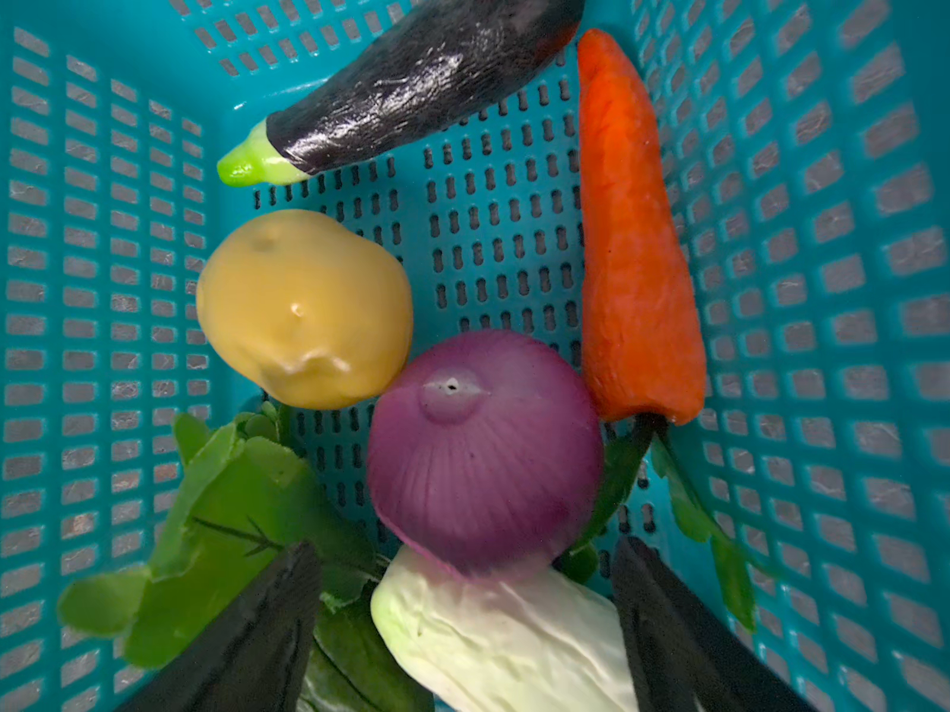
1. To get the orange carrot at 643,347 out of the picture by the longest sideways route, do I slide it left or right?
[A] right
[B] left
B
2. Reading the objects left to right like words in a sentence, does the dark eggplant at 461,53 come before or after the orange carrot at 643,347?
[A] after
[B] before
B
3. If detections are sorted by top-left-origin y in descending order, which comes first, the orange carrot at 643,347 or the dark eggplant at 461,53?
[A] the orange carrot
[B] the dark eggplant
A
